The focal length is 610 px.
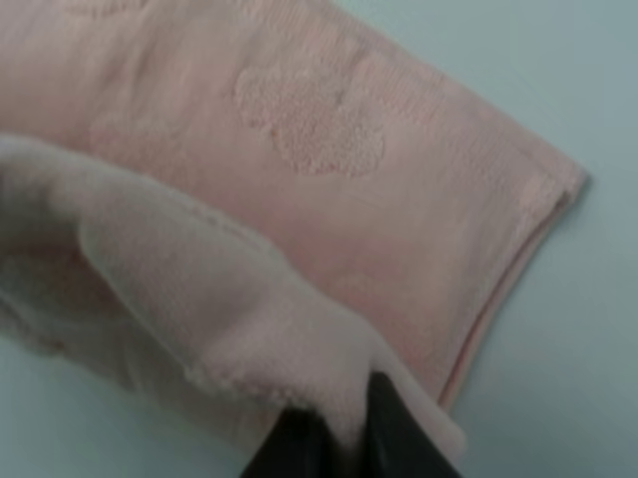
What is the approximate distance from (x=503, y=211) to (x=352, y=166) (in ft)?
0.176

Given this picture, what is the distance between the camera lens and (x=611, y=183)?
21.1cm

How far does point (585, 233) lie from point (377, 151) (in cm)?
7.7

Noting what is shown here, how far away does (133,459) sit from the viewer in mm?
190

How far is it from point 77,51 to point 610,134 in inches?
7.12

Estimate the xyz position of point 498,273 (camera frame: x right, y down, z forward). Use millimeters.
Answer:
(60, 11, 205)

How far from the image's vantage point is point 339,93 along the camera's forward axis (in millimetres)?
204

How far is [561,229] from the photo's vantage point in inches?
8.19

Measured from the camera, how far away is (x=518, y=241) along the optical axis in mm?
206

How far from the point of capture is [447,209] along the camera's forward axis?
204 millimetres

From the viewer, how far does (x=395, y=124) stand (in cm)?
20.5

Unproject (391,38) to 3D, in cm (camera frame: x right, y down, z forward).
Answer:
(2.4, -6.9, 20.8)

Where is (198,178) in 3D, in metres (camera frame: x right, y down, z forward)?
(-0.040, -0.020, 0.197)

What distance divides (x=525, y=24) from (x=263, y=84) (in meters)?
0.093

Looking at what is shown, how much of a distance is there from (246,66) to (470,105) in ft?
0.251

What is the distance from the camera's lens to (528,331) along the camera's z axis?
0.672 ft

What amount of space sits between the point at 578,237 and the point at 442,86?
69 mm

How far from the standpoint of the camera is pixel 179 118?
199 millimetres
